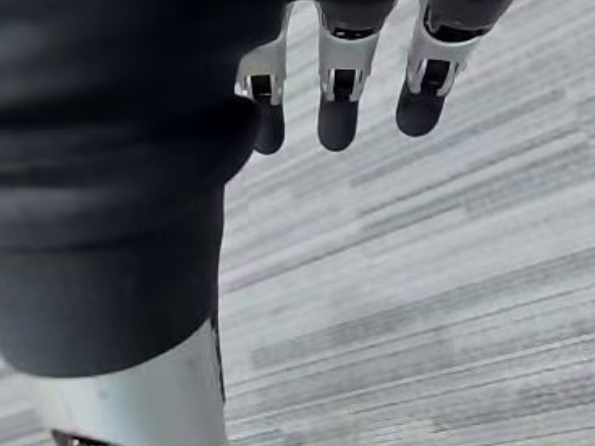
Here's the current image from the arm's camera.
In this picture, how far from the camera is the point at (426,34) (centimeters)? 13.7 centimeters
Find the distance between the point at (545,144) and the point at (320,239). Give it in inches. 13.0 inches
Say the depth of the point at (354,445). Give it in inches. 25.0 inches
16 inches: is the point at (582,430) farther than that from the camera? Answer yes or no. Yes
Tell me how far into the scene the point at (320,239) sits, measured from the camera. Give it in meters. 0.752 meters
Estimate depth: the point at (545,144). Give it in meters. 0.635 meters
